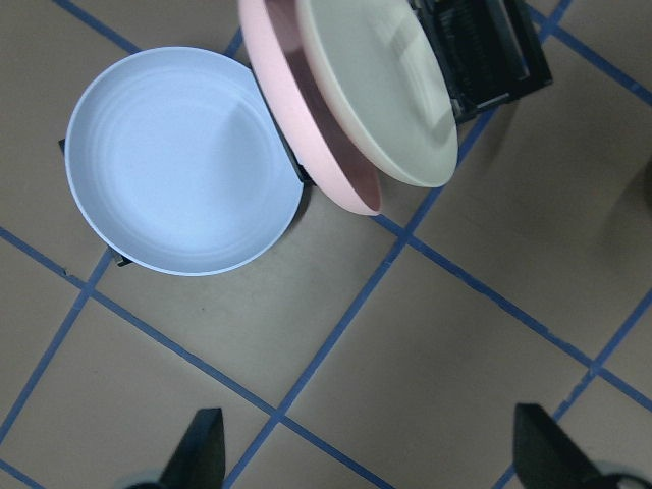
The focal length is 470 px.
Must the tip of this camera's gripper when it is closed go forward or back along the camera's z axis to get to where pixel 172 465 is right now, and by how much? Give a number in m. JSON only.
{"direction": "back", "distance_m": 0.047}

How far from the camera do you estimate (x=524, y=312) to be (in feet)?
1.599

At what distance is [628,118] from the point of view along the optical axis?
0.455 m

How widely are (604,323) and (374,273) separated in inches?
9.55

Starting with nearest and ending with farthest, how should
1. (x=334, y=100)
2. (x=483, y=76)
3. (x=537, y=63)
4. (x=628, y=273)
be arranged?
(x=334, y=100), (x=537, y=63), (x=483, y=76), (x=628, y=273)

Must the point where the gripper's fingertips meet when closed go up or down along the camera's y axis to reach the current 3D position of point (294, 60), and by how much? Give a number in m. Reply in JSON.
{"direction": "up", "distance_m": 0.169}

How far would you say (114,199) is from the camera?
1.375 ft

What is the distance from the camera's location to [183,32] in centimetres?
46.0

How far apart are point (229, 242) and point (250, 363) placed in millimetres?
145

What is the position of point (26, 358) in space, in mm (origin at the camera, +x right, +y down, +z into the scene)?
(-330, 122, 515)

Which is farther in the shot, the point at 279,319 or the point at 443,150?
the point at 279,319

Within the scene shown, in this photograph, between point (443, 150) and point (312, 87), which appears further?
point (443, 150)

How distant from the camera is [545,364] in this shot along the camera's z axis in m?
0.495

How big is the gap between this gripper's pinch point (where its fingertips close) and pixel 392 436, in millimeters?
388

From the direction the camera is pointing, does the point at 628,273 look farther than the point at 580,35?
Yes

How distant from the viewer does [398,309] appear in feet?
1.615

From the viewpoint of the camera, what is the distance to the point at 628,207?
46.7 cm

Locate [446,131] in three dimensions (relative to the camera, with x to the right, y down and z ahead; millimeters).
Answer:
(108, -104, 431)

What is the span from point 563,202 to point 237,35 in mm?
360

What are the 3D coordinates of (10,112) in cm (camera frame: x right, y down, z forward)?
(-32.3, -13.6, 47.7)

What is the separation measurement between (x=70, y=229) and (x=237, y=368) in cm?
22.7

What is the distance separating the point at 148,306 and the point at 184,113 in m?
0.206

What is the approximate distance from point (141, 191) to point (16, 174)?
0.161 m

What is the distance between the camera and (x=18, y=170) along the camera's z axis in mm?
486

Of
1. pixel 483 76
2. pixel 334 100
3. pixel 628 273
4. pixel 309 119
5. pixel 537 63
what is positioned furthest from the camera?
pixel 628 273

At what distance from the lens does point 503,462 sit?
1.683 feet

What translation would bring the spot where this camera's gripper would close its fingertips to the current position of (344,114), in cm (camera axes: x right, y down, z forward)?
(-0.2, -14.0, 13.5)
